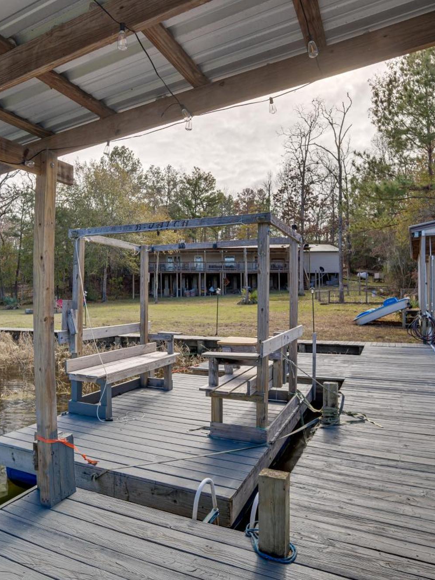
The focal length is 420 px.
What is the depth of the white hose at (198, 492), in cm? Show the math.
Edges: (210, 478), (204, 523)
Real size ~ 31.4 cm
Apparent size = sqrt((210 - 204)**2 + (523 - 478)**2) = 45 px
Depth = focal length * real size / apparent size = 420 * 31.4 / 45 = 293.1 cm
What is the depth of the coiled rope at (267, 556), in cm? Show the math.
Edges: (244, 531), (296, 556)
Real size ~ 33.7 cm
Apparent size = sqrt((296 - 244)**2 + (556 - 531)**2) = 58 px
Depth = focal length * real size / apparent size = 420 * 33.7 / 58 = 244.0 cm
